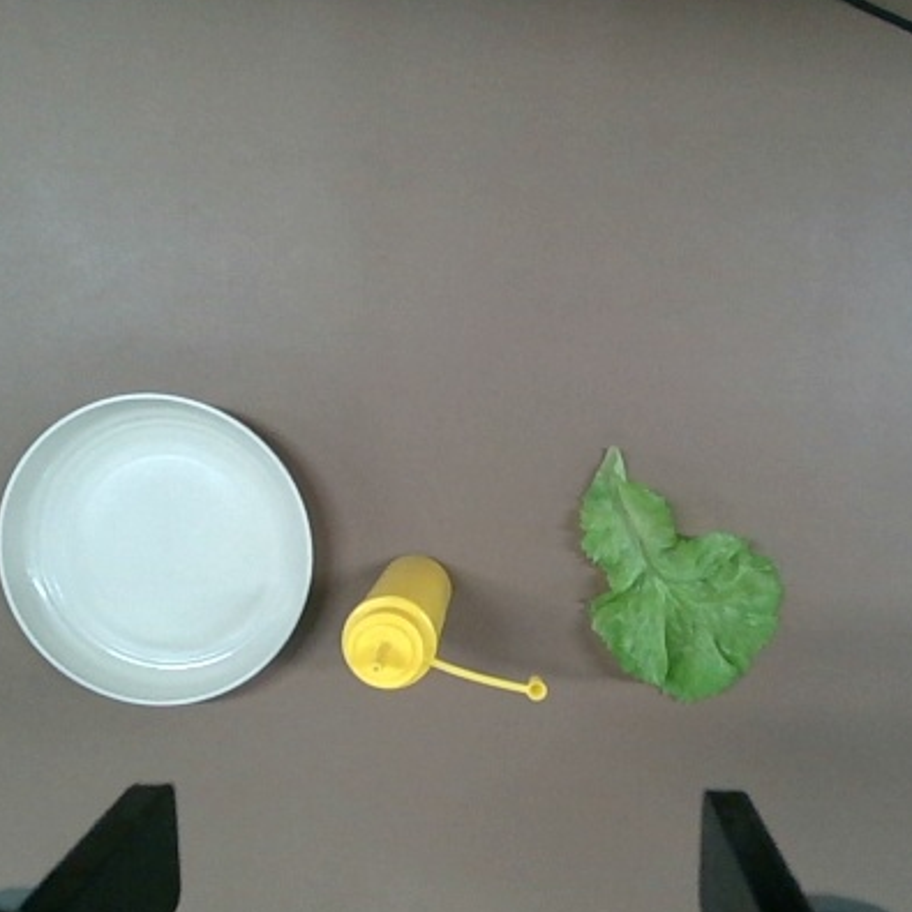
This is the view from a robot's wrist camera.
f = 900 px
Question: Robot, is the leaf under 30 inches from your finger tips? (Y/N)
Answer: Y

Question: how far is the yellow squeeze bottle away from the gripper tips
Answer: Distance is 10.7 inches.

